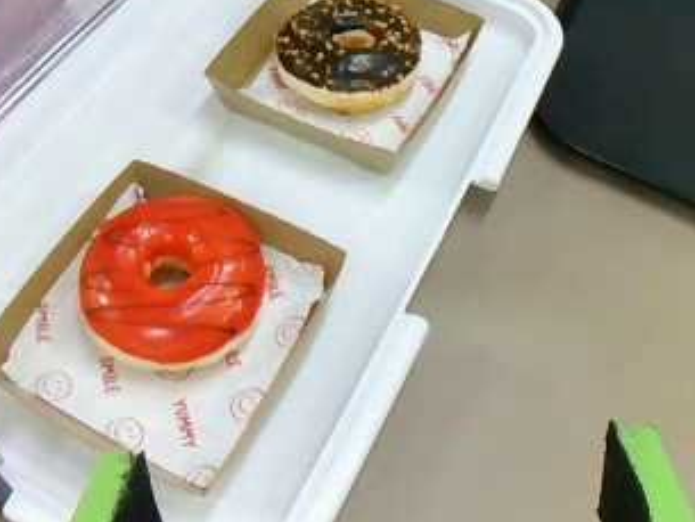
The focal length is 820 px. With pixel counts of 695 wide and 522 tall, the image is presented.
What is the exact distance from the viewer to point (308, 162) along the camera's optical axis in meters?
0.483

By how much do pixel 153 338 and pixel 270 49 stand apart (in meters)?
0.230

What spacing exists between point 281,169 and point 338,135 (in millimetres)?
41

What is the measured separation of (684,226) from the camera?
48.7 cm

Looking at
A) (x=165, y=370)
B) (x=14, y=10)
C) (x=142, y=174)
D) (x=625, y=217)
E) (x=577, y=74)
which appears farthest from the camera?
(x=577, y=74)

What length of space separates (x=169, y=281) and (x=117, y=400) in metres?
0.064

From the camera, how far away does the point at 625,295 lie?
0.456 m

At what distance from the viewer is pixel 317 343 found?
418 mm

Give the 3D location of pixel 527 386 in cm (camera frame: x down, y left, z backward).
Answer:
(6.6, -9.4, -41.9)

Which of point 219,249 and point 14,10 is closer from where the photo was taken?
point 14,10

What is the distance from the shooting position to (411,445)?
1.302 feet

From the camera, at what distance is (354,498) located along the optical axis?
38.0cm

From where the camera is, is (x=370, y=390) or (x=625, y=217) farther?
(x=625, y=217)

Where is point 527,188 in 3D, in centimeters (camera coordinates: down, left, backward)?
(-4.4, -11.0, -49.3)

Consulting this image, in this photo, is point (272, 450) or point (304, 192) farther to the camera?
point (304, 192)

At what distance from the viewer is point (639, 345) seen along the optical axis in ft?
1.435

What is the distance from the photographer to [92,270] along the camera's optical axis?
15.36 inches

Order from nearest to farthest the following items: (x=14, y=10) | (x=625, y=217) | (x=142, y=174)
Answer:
(x=14, y=10), (x=142, y=174), (x=625, y=217)

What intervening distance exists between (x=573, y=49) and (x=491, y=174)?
168mm

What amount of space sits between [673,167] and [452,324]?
0.200 metres

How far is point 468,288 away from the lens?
1.476 ft

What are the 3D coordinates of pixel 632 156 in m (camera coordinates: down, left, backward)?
(-0.068, -0.187, -0.514)
